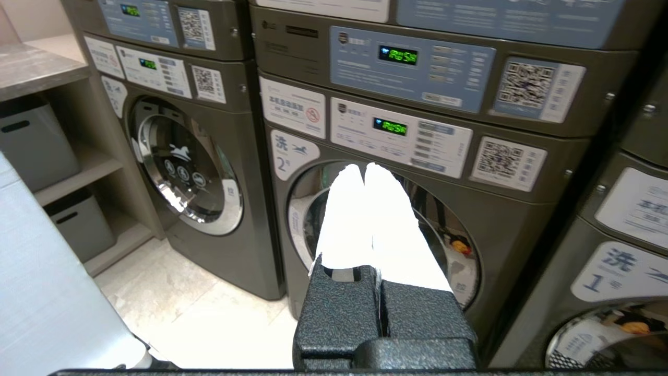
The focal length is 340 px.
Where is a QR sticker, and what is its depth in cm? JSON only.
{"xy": [527, 77], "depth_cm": 50.4}
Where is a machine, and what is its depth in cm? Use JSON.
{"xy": [179, 95], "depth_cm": 95.6}
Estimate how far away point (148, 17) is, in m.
0.845
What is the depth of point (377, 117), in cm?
66.1
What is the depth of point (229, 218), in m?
1.184
